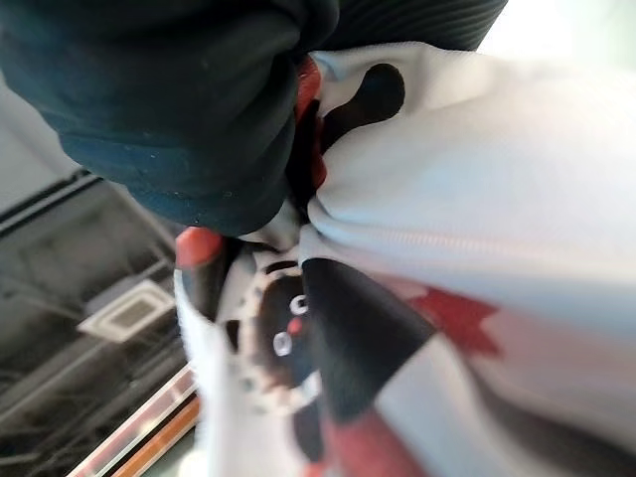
the point at (526,180) distance from lens	8.8 centimeters
the point at (580,148) camera distance	9.2 centimeters
the point at (581,346) vs the point at (203,44) closest	The point at (203,44)
camera-to-point at (21,75) distance	4.8 centimeters
depth separation the point at (357,405) to the point at (589,132)	3.5 centimeters
